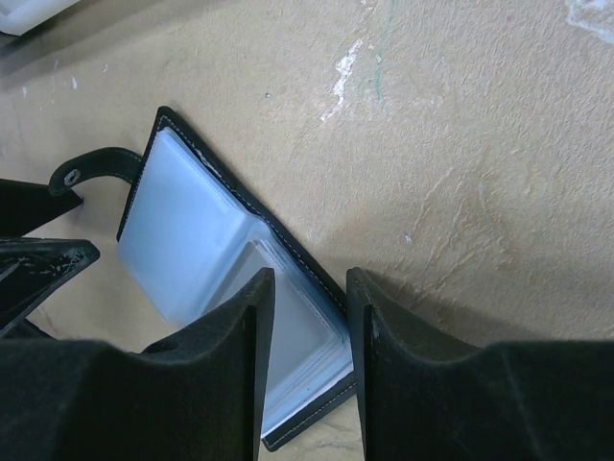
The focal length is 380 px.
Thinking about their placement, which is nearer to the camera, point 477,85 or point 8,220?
point 477,85

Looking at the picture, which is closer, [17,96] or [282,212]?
[282,212]

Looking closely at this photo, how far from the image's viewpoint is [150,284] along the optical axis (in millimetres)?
218

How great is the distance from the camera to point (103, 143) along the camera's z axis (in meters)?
0.228

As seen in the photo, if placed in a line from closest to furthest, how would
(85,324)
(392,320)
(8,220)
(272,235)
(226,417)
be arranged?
(226,417)
(392,320)
(272,235)
(8,220)
(85,324)

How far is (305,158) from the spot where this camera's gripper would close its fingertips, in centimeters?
4.6

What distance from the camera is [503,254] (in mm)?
119

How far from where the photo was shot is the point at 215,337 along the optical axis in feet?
0.262

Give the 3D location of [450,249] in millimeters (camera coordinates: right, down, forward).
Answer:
(47, 5, 128)

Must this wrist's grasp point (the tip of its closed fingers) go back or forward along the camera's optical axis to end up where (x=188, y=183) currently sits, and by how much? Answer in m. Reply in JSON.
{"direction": "forward", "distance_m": 0.027}

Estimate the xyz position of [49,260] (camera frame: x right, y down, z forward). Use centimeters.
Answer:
(-13.7, 1.3, 19.3)

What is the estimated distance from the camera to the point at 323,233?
155 mm

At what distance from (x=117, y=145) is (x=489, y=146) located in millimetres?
201

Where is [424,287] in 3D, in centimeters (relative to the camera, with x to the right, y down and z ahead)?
(4.0, 1.9, 13.7)

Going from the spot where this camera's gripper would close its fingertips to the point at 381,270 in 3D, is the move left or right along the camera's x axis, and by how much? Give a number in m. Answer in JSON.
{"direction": "right", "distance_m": 0.027}

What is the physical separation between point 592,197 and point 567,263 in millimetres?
20

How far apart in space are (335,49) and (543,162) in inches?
3.06

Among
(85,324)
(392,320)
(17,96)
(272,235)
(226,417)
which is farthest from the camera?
(85,324)

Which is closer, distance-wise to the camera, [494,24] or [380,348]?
[380,348]

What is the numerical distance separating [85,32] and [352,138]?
0.582 feet

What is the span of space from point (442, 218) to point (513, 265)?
2.6cm

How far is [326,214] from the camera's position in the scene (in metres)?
0.152

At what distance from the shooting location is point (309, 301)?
6.01 inches

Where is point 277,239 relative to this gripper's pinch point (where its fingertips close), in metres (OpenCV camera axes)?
(-0.014, -0.014, 0.013)

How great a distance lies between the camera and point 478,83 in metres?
0.111

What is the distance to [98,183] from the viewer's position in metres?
0.243
